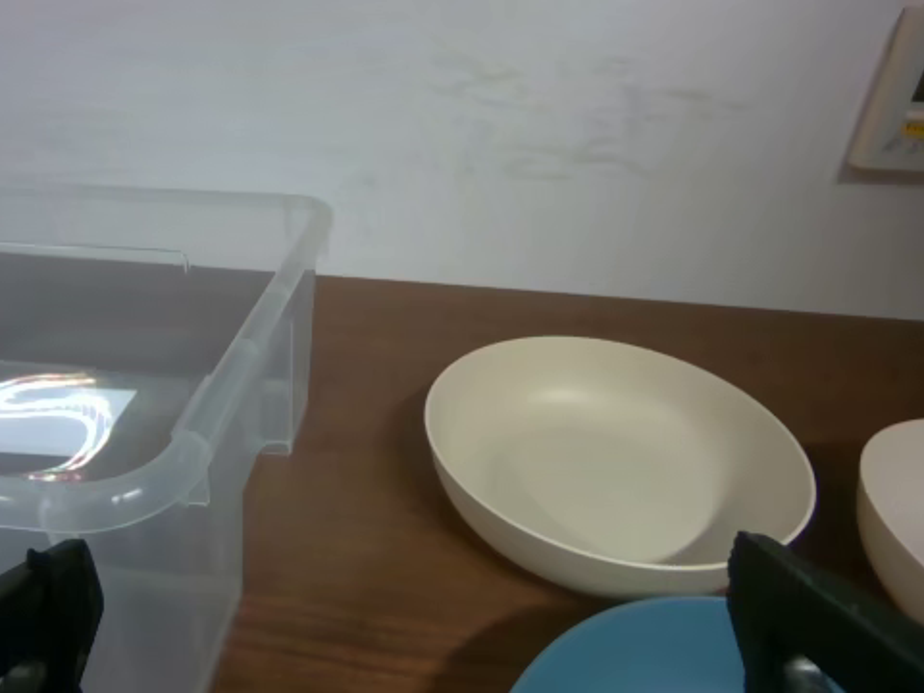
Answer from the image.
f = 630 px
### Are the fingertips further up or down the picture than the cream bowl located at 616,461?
In the picture, the fingertips appear further down.

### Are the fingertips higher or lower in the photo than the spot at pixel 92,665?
In the photo, the fingertips appear higher than the spot at pixel 92,665.

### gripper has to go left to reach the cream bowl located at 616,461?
no

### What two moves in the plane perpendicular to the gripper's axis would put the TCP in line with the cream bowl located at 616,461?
Move 13.4 centimetres right and 15.6 centimetres down.

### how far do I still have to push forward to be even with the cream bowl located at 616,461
It's 25.2 centimetres.

